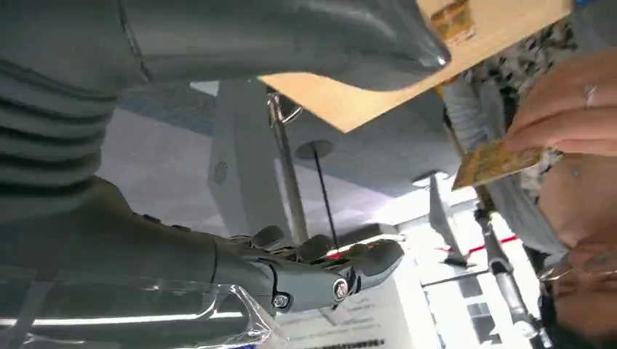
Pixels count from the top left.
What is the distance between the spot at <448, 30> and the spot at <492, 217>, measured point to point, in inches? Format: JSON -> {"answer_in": 63.8}
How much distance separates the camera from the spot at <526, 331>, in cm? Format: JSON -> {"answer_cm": 143.0}
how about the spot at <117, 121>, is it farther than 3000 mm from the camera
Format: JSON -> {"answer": false}
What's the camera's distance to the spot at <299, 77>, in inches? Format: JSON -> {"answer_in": 18.1}
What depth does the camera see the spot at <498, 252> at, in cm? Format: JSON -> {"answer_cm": 161.0}
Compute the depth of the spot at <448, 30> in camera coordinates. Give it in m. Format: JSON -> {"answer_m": 0.430}
